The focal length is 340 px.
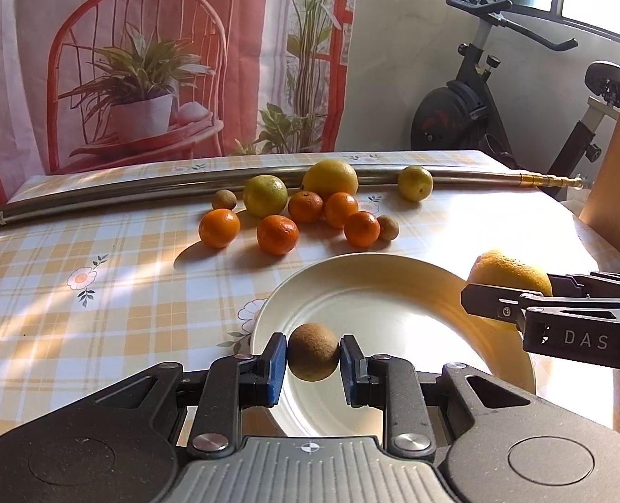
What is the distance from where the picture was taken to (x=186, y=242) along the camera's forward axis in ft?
1.062

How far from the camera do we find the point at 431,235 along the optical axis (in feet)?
1.224

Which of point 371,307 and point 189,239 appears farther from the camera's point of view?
point 189,239

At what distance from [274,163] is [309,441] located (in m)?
0.470

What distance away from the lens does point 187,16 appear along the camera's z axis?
545mm

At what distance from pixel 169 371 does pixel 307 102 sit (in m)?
1.000

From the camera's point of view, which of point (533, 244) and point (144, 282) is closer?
point (144, 282)

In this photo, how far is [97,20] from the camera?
41.2cm

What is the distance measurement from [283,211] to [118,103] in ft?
1.459

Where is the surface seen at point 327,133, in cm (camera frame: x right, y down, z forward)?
(5.9, -40.0, 111.7)

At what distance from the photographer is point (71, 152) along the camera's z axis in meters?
0.516

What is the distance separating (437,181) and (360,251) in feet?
0.732

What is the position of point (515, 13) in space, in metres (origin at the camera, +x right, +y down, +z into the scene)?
(0.892, -1.047, 1.015)

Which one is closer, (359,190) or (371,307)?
(371,307)

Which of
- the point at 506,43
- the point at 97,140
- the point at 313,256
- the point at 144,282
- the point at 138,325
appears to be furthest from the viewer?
the point at 506,43

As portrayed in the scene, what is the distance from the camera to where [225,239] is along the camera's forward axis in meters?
0.310

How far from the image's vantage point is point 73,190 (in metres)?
0.341

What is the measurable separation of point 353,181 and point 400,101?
134.1 centimetres

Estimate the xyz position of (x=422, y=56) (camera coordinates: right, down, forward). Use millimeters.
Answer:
(531, -930, 1376)

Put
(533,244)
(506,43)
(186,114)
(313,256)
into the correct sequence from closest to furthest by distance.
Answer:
(313,256) → (533,244) → (186,114) → (506,43)

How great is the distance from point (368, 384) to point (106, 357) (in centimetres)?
20.0

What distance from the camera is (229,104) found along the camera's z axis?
2.526 feet

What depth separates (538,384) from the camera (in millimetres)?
214
